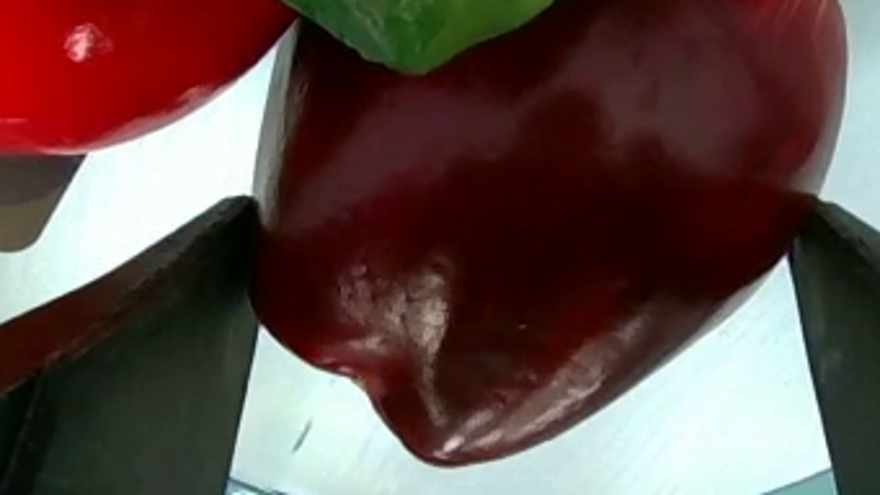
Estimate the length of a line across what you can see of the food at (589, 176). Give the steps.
Physical size ≈ 8.0 cm
Edge pixels: (257, 291), (843, 90)
Size in pixels = sqrt((843 - 257)^2 + (291 - 90)^2) = 620 px
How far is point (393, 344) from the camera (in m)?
0.121
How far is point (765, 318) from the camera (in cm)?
23.3
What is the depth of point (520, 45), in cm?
11.3
